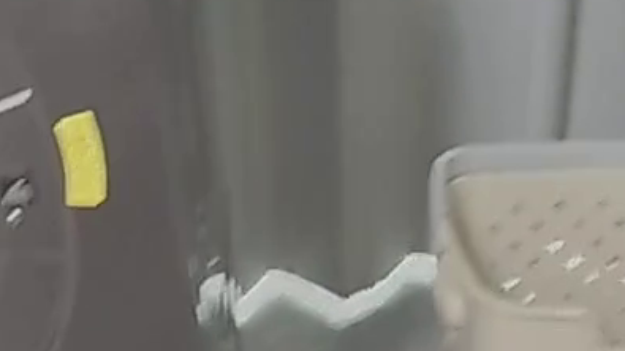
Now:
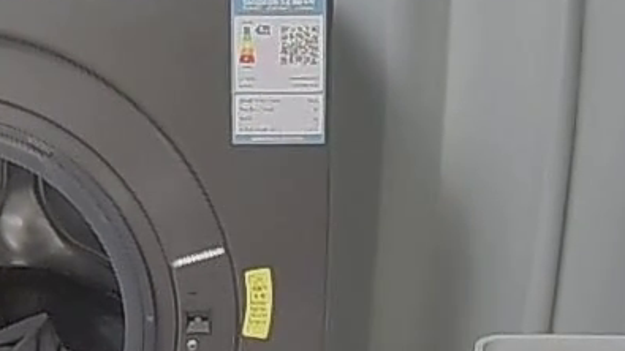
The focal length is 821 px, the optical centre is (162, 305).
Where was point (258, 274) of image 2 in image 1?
[77, 122]
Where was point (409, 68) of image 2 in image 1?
out of view
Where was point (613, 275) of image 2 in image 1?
out of view
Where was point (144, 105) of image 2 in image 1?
out of view
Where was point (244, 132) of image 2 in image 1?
out of view
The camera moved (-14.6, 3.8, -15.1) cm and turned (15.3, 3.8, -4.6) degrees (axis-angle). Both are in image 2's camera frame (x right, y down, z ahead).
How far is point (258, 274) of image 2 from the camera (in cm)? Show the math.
Match in image 1: (77, 122)
Lens distortion: small
Corrected for the turn = (77, 122) rotated by (-15.3, -3.8, 4.6) degrees = (30, 335)
Disparity in x = 30 − 258 = -228 px
Pixels from centre = 30 − 162 = -132 px
Depth = (focal length × move right − pixels from centre × move ahead) ÷ disparity = (821 × (-14.6) − (-132) × (-15.1)) ÷ (-228) = (-11986.6 − 1993.2) ÷ (-228) = -13979.8 ÷ (-228) = 61.3 cm
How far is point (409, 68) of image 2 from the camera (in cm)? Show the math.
Match in image 1: out of view, so can't triangulate
Depth ≈ 107.5 cm
